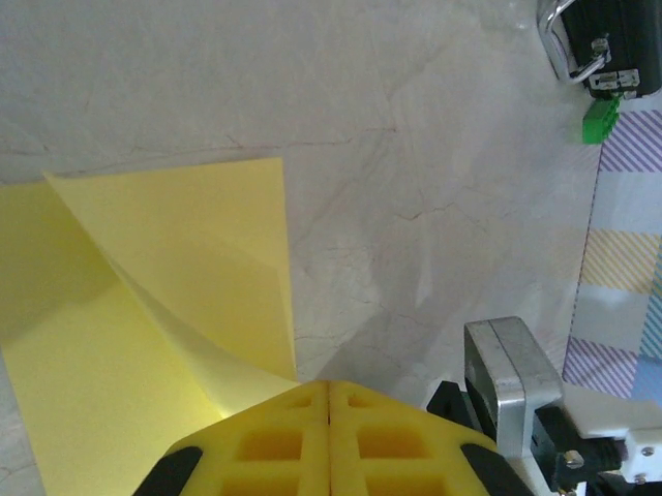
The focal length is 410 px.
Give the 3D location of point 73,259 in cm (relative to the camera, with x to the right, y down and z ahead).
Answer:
(-7.2, 0.3, 11.5)

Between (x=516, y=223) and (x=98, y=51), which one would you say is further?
(x=516, y=223)

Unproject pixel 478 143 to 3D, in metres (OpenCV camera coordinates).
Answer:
(0.108, -0.075, 0.284)

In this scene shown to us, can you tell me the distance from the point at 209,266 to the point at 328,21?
0.11m

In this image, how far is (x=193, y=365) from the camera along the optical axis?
149 mm

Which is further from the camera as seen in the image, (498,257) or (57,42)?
(498,257)

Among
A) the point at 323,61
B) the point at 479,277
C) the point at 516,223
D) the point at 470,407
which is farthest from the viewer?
the point at 516,223

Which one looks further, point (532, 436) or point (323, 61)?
point (323, 61)

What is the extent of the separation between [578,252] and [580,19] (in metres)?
0.30

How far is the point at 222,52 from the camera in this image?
0.14m

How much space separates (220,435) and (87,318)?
7.6 cm

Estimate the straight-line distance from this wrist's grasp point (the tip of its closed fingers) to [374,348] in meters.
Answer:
0.14

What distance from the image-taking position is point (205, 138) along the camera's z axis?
13.8cm

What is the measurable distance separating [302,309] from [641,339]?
2.058 ft

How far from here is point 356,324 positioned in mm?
215

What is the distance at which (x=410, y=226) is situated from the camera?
9.34 inches

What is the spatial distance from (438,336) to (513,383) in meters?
0.15

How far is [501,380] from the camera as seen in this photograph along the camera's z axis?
14.2cm

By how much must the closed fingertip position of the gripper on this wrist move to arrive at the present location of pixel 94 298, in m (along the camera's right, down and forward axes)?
(-0.070, -0.021, 0.028)

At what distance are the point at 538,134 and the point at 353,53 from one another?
259 millimetres

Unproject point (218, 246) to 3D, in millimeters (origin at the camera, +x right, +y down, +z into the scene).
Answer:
(-39, -1, 149)

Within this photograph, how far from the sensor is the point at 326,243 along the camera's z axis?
0.19 meters

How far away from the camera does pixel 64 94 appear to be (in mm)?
108

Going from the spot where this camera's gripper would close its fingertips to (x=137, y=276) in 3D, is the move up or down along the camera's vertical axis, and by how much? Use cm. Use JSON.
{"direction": "up", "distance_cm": 2.7}

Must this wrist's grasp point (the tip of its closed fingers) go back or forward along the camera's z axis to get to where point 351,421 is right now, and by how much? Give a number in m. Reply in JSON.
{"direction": "back", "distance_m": 0.021}

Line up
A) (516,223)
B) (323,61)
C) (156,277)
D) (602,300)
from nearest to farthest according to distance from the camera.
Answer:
(156,277)
(323,61)
(516,223)
(602,300)

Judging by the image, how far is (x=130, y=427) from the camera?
0.14m
